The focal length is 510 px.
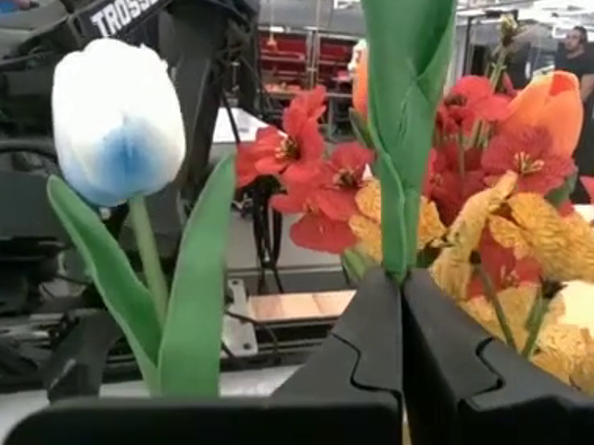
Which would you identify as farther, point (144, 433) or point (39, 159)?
point (39, 159)

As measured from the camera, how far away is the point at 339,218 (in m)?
0.203

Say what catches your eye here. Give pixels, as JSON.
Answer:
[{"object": "white tulip", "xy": [119, 121]}, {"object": "broad green leaf", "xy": [400, 243]}, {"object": "person", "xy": [571, 50]}]

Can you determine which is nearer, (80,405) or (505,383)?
(80,405)

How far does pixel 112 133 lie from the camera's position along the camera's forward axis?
0.568ft

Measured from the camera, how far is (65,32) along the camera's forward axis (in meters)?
0.325

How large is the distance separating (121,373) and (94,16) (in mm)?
336

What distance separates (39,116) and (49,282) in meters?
0.098

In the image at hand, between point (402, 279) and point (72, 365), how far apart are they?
246 mm

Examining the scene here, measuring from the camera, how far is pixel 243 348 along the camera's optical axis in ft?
1.838

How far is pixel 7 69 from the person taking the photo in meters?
0.292

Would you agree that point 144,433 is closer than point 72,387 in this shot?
Yes

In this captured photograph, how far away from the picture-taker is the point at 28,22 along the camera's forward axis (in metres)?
0.333

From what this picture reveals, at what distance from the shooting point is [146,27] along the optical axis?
1.387ft

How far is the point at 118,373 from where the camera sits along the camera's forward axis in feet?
1.715

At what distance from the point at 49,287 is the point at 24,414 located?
258mm

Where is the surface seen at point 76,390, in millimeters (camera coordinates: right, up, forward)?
(-118, -91, 289)

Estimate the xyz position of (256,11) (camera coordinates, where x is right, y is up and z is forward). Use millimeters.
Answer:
(-40, 216, 520)
